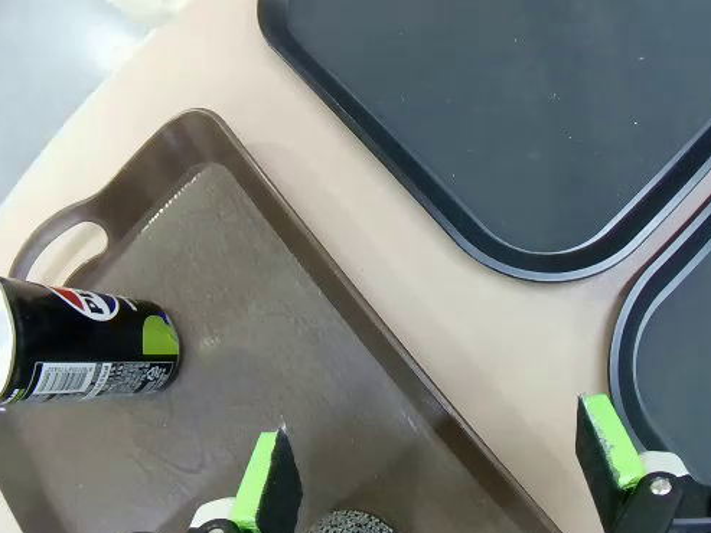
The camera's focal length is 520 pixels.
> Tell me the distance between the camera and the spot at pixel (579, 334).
~0.224 metres
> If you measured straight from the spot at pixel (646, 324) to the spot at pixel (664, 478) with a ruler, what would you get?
~0.158 metres
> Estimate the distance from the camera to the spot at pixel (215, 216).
~0.277 metres
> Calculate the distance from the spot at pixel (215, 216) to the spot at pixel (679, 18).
~0.279 metres
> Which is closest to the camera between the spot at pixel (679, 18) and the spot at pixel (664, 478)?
the spot at pixel (664, 478)
